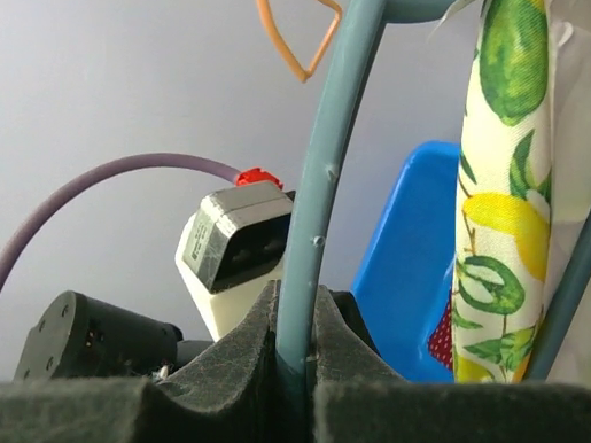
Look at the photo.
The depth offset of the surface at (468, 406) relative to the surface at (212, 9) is -21.3 inches.
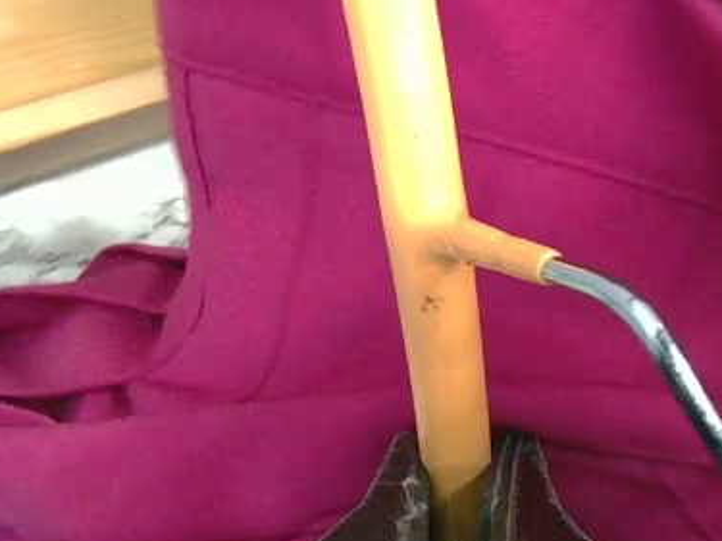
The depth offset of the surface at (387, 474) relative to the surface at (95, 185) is -12.0 inches.
